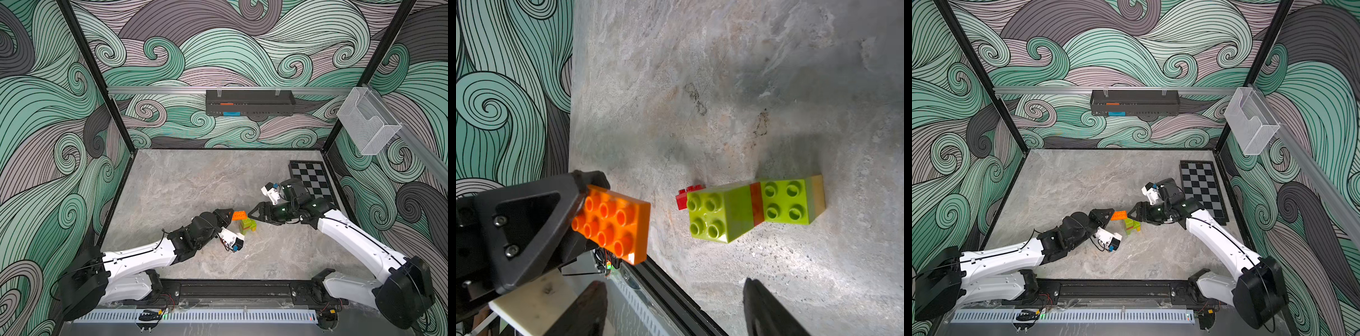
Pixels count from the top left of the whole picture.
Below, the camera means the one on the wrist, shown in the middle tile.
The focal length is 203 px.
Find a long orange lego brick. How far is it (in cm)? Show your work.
Pixel: (613, 225)
Opposite edges: (606, 249), (623, 195)
Size in pixels = sqrt((623 - 606)^2 + (249 - 195)^2) = 57 px
True size ≈ 3.2 cm
Depth = focal length * true size / size in pixels = 203 * 3.2 / 57 = 11.4 cm
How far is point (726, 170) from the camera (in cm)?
25.2
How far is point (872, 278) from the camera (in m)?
0.168
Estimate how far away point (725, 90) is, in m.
0.243
